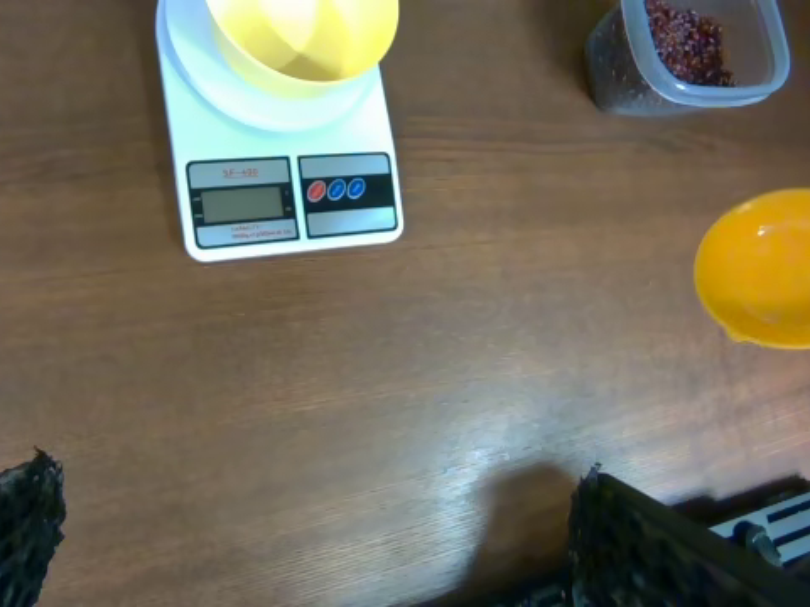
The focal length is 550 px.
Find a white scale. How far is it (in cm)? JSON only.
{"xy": [275, 144], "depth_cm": 36.2}
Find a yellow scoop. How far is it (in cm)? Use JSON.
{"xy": [785, 267], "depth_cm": 22.8}
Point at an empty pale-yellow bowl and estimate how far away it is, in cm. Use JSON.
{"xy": [299, 34], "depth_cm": 35.7}
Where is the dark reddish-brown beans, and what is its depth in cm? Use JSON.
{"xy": [691, 39], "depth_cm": 48.9}
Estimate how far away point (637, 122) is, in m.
0.50
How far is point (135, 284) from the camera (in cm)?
34.5
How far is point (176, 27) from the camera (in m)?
0.34
